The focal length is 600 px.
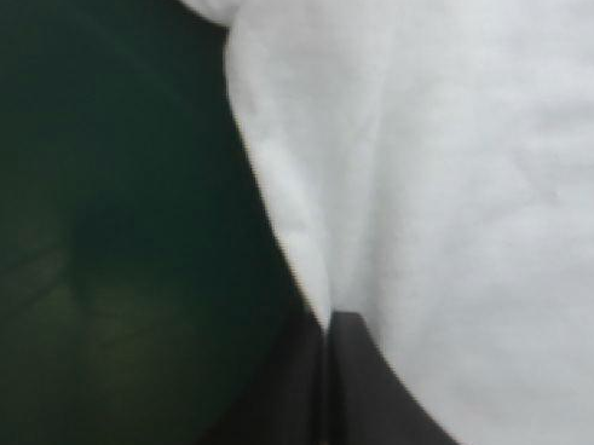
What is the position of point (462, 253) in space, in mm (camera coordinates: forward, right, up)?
(131, 37, -7)

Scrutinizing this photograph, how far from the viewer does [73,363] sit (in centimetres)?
14.0

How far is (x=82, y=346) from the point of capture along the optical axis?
13.9 centimetres

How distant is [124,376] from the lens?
0.462 ft

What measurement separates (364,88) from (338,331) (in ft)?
0.170

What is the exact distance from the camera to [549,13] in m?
0.124

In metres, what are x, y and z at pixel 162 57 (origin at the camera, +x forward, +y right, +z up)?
(0.124, -0.028, 0.034)

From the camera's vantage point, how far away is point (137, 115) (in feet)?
0.417

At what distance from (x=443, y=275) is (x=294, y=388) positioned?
5.6cm

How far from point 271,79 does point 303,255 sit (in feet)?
0.124

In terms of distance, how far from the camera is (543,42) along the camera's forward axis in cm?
12.5

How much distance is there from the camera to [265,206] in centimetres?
12.9

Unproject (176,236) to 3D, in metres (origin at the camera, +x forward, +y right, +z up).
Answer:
(0.133, -0.026, -0.003)

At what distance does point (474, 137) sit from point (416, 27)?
26 millimetres

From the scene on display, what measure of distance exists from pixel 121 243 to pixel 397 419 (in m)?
0.077

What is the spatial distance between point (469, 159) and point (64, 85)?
8.7 cm

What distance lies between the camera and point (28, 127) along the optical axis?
128 millimetres

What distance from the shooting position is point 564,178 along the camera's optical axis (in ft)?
0.425
